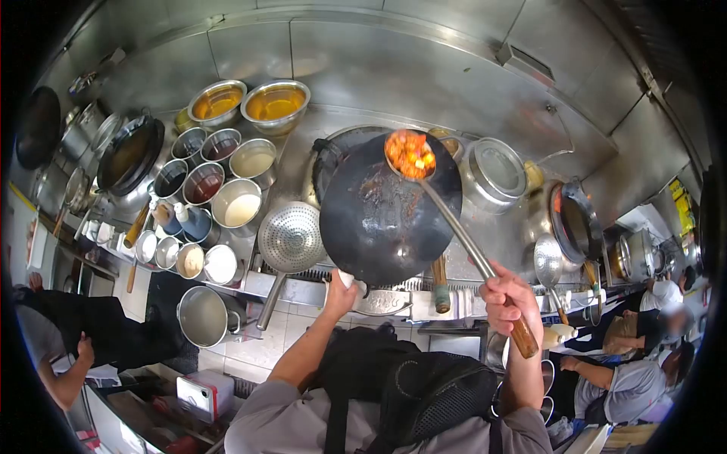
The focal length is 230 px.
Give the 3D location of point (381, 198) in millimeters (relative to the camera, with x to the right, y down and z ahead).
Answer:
(58, -82, 712)

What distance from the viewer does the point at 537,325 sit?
0.256 m

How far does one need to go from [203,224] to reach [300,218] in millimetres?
342

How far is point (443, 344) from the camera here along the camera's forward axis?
1.187 m

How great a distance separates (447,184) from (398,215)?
0.186 m

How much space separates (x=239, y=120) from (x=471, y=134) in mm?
1192

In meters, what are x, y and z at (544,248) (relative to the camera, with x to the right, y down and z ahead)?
(0.890, 0.114, 0.884)

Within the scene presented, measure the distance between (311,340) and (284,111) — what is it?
0.907 m

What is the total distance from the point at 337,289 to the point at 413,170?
33.6 cm

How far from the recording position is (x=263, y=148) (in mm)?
786

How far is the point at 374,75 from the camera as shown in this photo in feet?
3.587

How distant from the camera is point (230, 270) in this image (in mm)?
599

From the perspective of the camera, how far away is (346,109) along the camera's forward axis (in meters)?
1.074

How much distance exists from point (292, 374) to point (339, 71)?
1335 mm

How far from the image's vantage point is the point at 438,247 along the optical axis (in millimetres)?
727

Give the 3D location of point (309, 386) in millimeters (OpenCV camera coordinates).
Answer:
(-104, 312, 365)

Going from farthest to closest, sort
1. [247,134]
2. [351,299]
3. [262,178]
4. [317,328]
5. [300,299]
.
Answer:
[247,134] → [262,178] → [300,299] → [351,299] → [317,328]

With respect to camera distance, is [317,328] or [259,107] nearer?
[317,328]

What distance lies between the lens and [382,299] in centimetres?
71.7

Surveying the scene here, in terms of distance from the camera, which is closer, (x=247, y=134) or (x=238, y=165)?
(x=238, y=165)

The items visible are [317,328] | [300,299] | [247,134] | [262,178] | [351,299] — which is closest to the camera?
[317,328]

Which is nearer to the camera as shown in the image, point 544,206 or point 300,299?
point 300,299

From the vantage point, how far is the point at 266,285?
2.244ft
